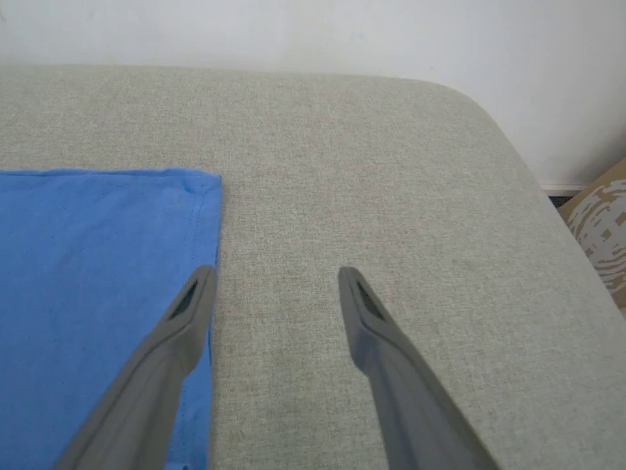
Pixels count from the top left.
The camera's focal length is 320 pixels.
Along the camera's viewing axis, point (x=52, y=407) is 13 centimeters out.
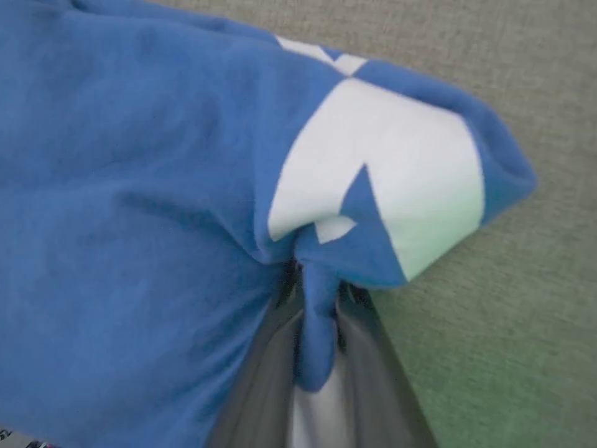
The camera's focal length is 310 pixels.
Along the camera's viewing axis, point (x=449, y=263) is 8 centimeters out.
